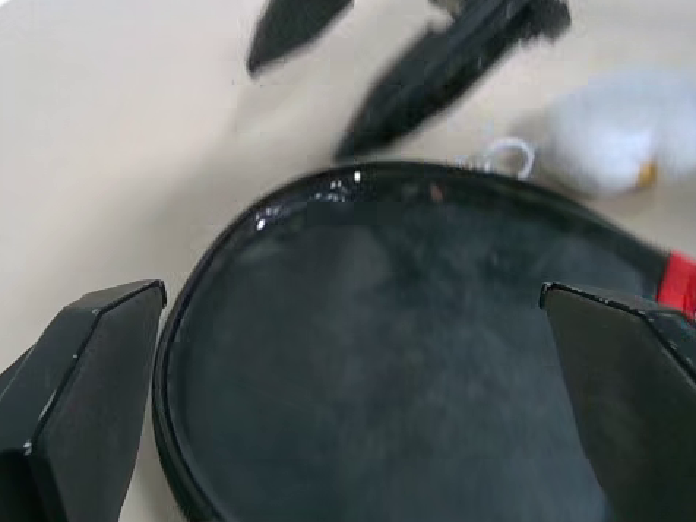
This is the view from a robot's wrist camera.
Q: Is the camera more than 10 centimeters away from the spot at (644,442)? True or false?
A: false
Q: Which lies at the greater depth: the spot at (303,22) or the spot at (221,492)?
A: The spot at (303,22) is farther.
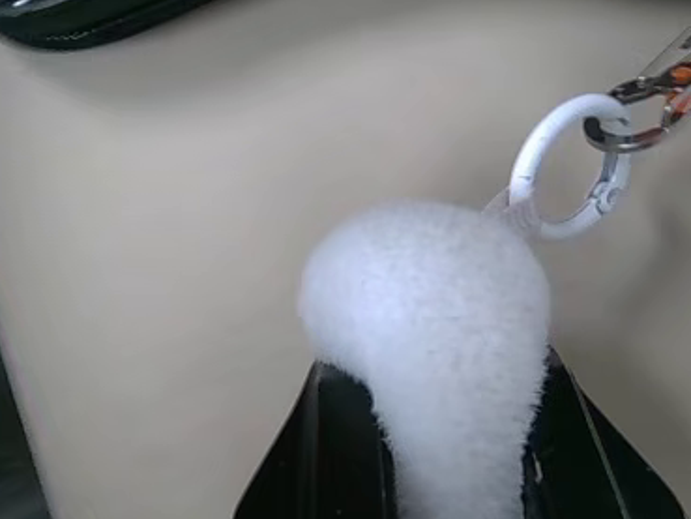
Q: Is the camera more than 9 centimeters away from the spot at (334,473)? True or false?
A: false
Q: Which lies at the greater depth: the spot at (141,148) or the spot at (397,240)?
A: The spot at (141,148) is farther.
